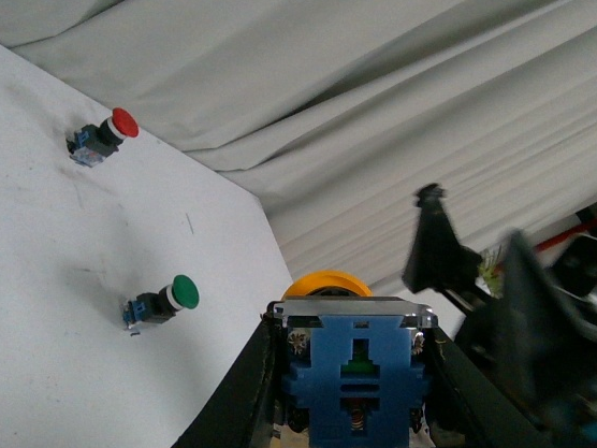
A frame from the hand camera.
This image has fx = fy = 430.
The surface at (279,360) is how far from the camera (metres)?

0.087

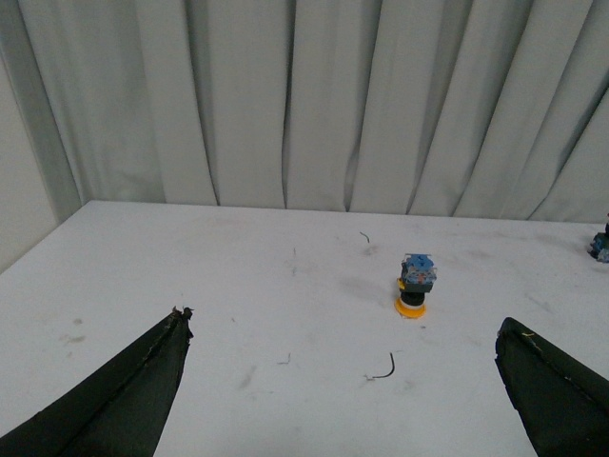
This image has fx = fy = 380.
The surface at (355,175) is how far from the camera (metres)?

0.654

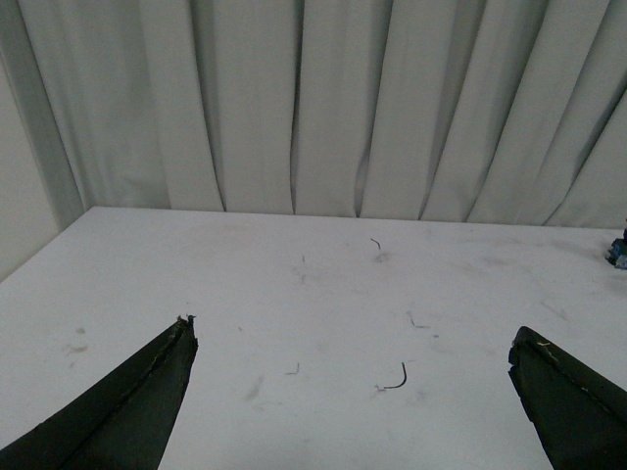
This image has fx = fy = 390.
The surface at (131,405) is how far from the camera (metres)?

0.071

